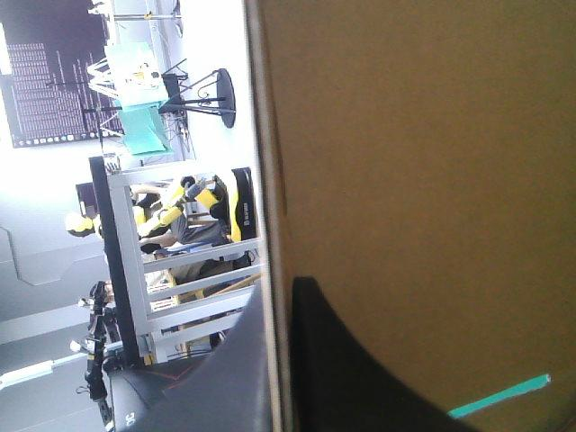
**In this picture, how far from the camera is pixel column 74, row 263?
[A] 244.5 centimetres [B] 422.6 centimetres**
[B]

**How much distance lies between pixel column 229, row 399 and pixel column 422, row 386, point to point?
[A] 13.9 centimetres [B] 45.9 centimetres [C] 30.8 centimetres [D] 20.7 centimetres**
[A]

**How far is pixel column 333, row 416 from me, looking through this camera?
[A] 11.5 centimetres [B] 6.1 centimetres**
[B]

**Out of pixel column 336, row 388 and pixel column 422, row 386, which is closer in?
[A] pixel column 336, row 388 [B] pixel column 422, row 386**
[A]

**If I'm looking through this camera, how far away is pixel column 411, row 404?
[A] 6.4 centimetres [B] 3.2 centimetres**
[A]

